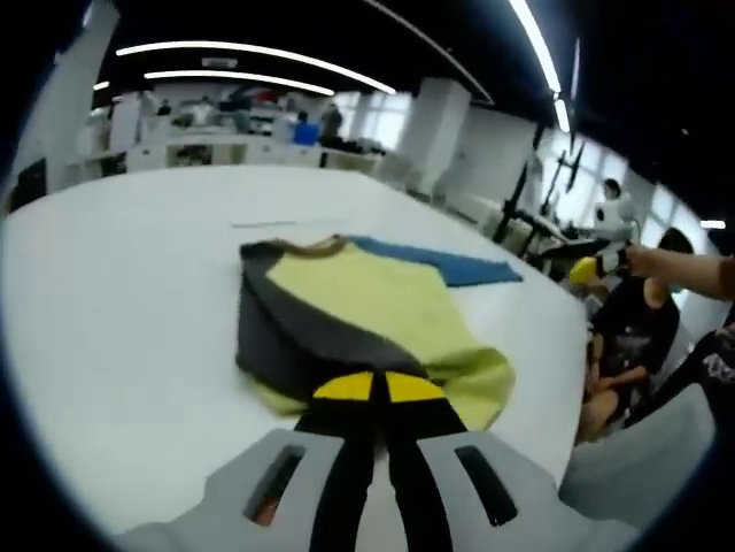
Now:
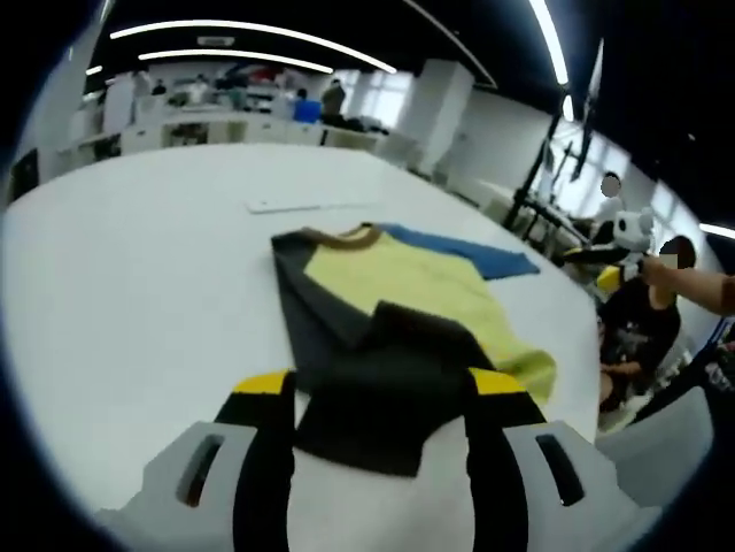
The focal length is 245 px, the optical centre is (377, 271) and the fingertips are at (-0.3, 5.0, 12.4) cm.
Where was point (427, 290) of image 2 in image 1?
[385, 294]
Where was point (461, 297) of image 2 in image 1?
[415, 300]
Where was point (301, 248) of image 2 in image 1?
[266, 256]
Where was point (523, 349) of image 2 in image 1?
[467, 348]
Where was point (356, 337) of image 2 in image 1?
[298, 333]
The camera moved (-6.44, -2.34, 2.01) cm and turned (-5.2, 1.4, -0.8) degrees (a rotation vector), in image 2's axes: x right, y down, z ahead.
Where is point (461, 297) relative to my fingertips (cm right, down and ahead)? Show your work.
Match in image 1: (415, 300)
Lens distortion: small
Without the rotation = (415, 300) rotated by (5.2, -1.4, 0.8) degrees = (408, 278)
Shift in x = 408 - 461 = -53 px
Pixels from centre = 408 - 377 = 31 px
Depth = (focal length × move right - pixels from centre × move ahead) / shift = (245 × (-6.44) - 31 × 2.01) / (-53) = (-1577.8 - 62.31) / (-53) = -1640.11 / (-53) = 30.9 cm
Right of the camera ≈ 11.1 cm
Down from the camera ≈ 3.5 cm
From the fingertips = (right, down, depth) - fingertips = (11.1, 3.5, 30.9) - (-0.3, 5.0, 12.4) = (11.4, -1.5, 18.5) cm
Between the fingers? no
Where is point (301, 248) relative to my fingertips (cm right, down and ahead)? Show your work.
Match in image 1: (266, 256)
Lens distortion: too large to triangulate
Estimated depth ≈ 28.6 cm
Right of the camera ≈ -9.2 cm
Down from the camera ≈ -2.7 cm
From the fingertips = (right, down, depth) - fingertips = (-9.2, -2.7, 28.6) - (-0.3, 5.0, 12.4) = (-8.9, -7.7, 16.2) cm
Between the fingers? no
